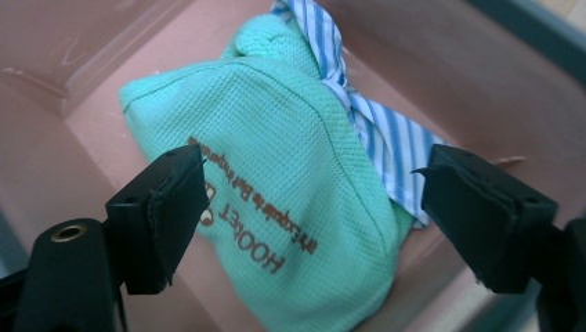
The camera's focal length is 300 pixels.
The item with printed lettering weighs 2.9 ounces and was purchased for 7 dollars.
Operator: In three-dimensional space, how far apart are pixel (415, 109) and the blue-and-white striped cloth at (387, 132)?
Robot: 0.035 metres
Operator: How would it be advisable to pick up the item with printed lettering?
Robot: Gently pinch a fold of it.
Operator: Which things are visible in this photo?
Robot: Turquoise cloth, striped cloth, pinkish bin, black gripper fingers
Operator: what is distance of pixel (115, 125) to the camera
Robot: 0.208 metres
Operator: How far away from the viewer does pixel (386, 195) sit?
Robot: 0.157 metres
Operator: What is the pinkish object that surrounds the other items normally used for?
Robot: It is normally used for holding or storing items.
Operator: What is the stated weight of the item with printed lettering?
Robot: The stated weight of the item is 2.9 ounces.
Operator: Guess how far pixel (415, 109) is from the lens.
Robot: 0.189 metres
